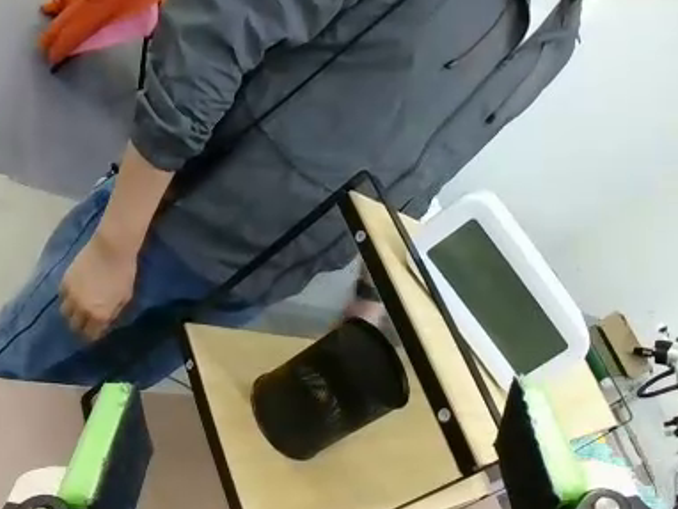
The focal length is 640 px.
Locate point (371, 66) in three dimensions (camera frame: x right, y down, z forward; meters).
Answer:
(0.035, -0.192, 0.642)

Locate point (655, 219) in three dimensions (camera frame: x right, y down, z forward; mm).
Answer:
(1665, -163, 3102)

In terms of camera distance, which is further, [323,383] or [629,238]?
[629,238]

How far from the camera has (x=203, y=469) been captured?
0.638 m

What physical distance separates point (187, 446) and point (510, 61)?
0.556 meters

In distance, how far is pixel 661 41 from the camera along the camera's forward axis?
2.300 metres

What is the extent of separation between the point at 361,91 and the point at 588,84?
6.913 ft

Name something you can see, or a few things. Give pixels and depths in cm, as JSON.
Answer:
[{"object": "shelf", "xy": [331, 493], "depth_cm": 51.2}, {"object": "cup", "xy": [331, 389], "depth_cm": 47.6}]

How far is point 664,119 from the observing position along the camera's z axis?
8.978 ft

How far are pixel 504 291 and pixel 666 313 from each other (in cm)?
299.6

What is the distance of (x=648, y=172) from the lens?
3.086 meters

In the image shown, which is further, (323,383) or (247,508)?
(323,383)

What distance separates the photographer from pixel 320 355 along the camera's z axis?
0.487m

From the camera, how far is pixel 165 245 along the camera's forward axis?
2.558 ft

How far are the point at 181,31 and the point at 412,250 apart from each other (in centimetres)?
30.8

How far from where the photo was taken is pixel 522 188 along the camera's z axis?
2956 mm

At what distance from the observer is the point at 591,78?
2.409m

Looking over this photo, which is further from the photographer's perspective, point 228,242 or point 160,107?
point 228,242
